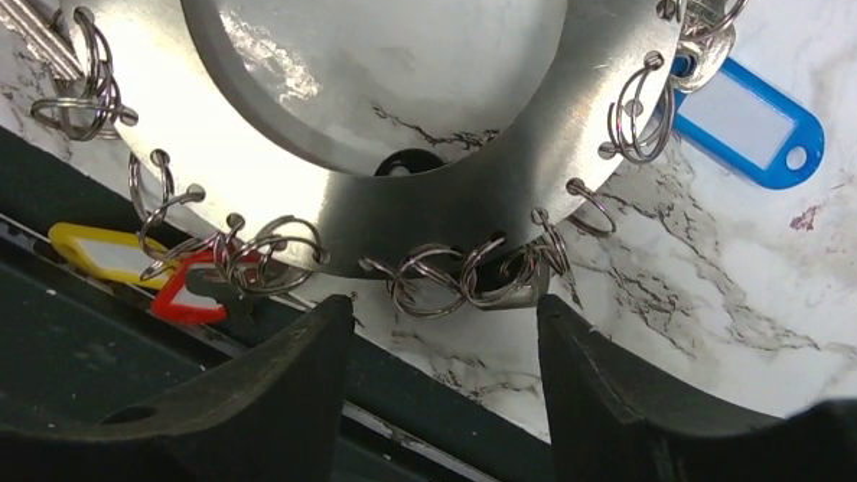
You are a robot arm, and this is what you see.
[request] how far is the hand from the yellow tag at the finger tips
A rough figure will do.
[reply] That's about 0.10 metres.
